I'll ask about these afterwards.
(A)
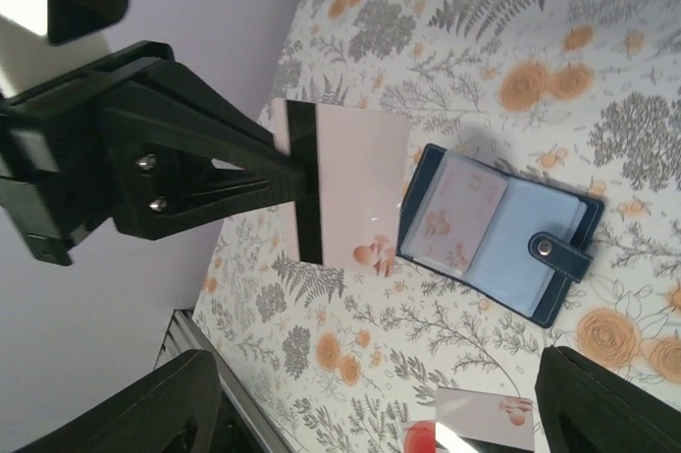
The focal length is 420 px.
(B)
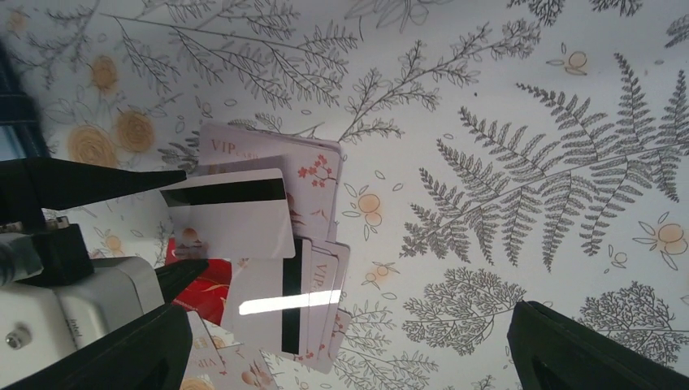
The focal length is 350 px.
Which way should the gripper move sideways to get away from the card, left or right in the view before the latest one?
Left
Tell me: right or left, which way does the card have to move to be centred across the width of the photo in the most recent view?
Right
